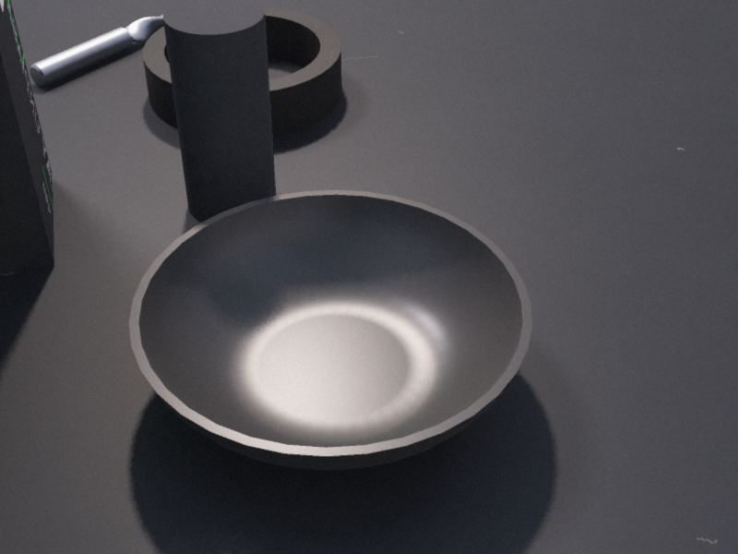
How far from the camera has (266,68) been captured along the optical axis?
355 mm

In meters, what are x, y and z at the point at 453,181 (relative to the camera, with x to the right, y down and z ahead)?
(0.037, -0.042, 0.412)

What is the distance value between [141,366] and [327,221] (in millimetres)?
101

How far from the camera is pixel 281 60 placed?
0.501m

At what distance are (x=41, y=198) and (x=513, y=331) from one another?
0.185 meters

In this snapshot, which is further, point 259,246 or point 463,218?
point 463,218

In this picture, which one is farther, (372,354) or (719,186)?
(719,186)

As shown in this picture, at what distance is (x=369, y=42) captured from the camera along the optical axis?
1.703ft

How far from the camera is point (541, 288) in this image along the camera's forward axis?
14.01 inches

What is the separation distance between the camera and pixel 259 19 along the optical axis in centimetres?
34.1

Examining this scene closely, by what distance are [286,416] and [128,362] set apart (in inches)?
2.48

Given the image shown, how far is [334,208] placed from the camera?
1.142ft

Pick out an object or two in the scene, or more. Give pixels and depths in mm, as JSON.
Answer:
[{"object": "bowl", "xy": [330, 328], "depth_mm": 331}]

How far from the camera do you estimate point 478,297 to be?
324 millimetres

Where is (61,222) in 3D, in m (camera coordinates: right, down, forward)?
(-0.126, -0.023, 0.386)

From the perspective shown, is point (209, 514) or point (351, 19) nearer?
point (209, 514)

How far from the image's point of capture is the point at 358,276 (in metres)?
0.347

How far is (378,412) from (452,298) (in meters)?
0.054
